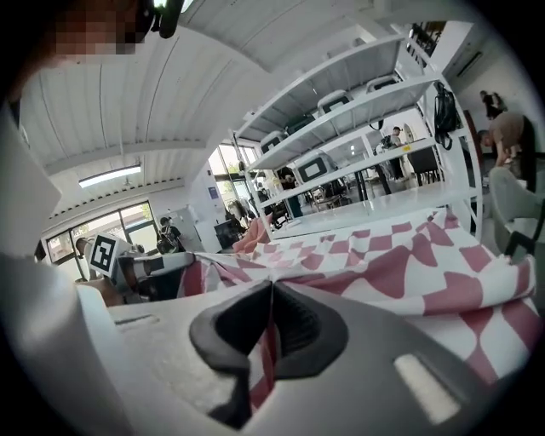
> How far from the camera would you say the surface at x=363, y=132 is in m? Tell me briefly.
Roughly 4.95 meters.
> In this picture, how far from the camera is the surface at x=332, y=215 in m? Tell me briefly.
Maybe 1.25 meters.
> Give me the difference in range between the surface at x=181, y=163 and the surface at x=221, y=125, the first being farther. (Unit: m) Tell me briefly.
The surface at x=181, y=163 is farther by 0.77 meters.
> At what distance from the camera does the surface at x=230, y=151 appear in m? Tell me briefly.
That's 5.66 meters.
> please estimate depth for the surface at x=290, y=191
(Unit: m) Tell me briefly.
Maybe 1.14 meters.
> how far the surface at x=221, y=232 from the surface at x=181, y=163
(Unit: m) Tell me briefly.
2.44 meters or so.
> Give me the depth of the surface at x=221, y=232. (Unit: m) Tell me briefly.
4.13 meters from the camera.
